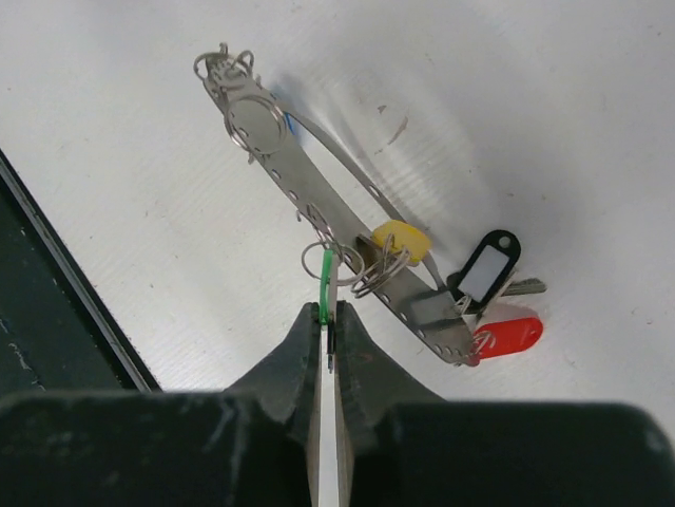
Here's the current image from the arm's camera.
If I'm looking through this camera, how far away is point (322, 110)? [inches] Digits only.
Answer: 10.7
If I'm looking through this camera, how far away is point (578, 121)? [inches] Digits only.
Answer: 9.4
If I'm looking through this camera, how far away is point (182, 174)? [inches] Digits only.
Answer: 11.7
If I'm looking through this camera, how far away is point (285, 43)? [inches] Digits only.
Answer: 10.7
